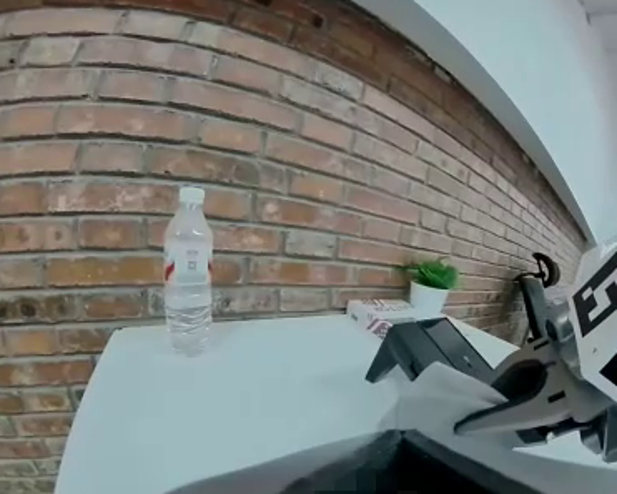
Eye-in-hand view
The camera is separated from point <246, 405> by 25.9 centimetres.
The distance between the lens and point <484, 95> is 59.0 centimetres.
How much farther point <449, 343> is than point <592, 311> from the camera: 18.7 centimetres.
